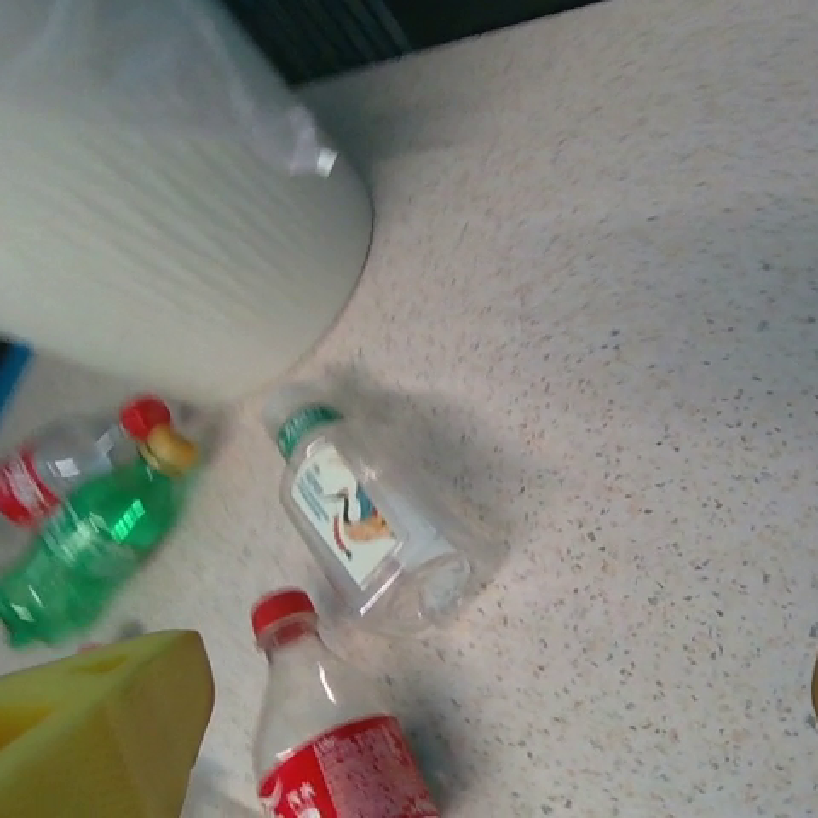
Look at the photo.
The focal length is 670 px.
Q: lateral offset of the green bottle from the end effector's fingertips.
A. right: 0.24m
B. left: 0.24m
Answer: B
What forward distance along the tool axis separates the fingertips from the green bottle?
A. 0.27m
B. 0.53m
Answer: A
